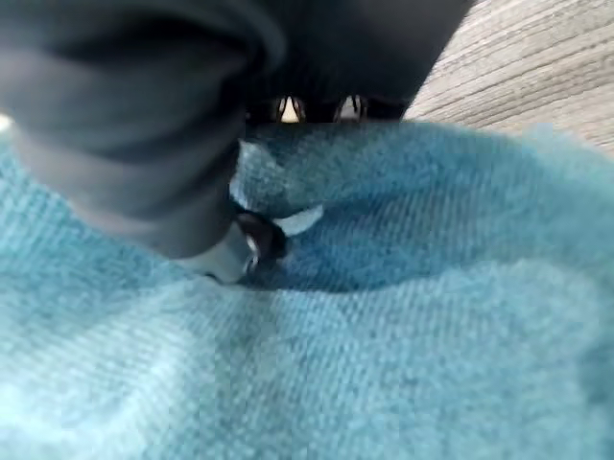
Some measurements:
Range to the surface at (182, 356)? Give it in millimetres. Digits only.
Answer:
79
What's the 3D distance the surface at (403, 283) to the surface at (273, 178)? Give it in millimetres. Digits only.
Answer:
53
How far is the surface at (14, 283) located from the surface at (21, 364)? Give it in millimetres. Digits only.
Answer:
22
Estimate the distance that separates the surface at (186, 305) and the surface at (175, 298). Give it in millimetres. Digits only.
Answer:
5
From the camera, how far is the surface at (273, 178)? Give it in millimetres. Digits only.
Answer:
103
What's the depth to the surface at (403, 283)? Give it in millimetres. Digits only.
Answer:
88
What is the distance between the camera and the surface at (14, 283)? Give it in millimetres. Digits only.
Answer:
83
